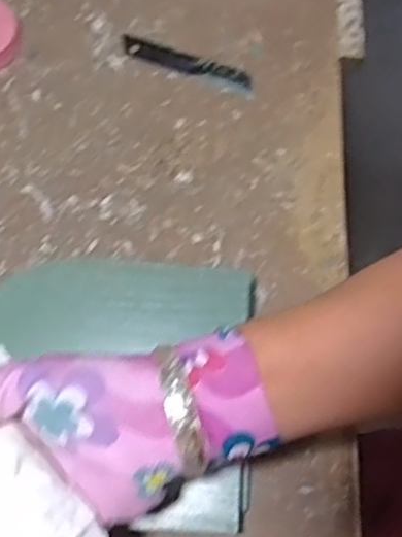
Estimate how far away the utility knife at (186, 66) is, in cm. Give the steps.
Opposite edges: (121, 43), (252, 84)
Physical size parallel to the image plane ≈ 9.7 cm
Apparent size = √((252 - 121)² + (84 - 43)²) = 137 px
Focal length ≈ 690 px
Distance from the camera = focal length · physical size / apparent size = 690 · 9.7 / 137 = 48.9 cm
